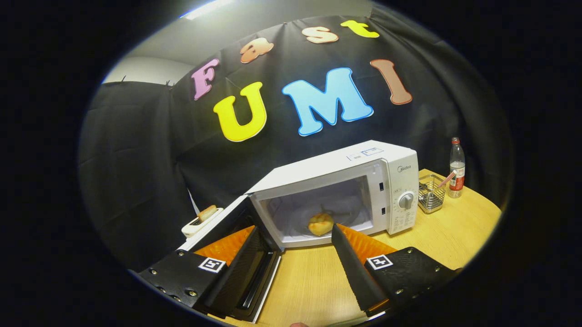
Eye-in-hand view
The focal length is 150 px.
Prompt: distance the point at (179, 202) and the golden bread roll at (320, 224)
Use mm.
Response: Roughly 835 millimeters in a straight line.

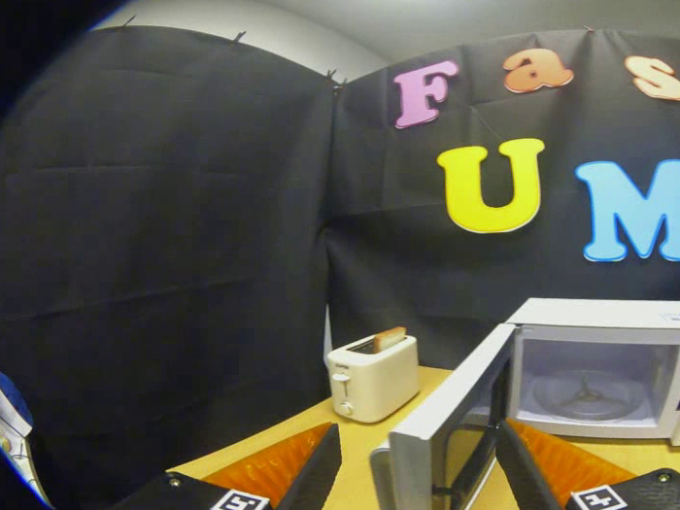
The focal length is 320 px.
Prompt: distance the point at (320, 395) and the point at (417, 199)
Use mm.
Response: Roughly 800 millimeters in a straight line.

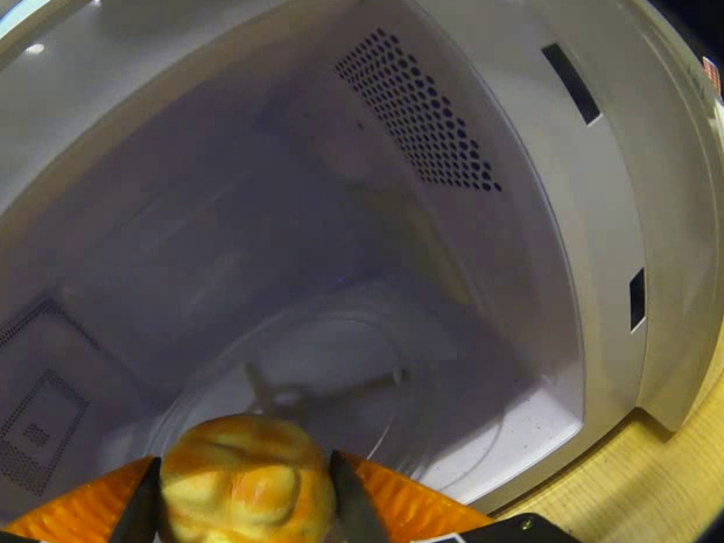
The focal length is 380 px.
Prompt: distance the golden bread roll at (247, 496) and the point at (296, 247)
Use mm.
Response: Roughly 229 millimeters in a straight line.

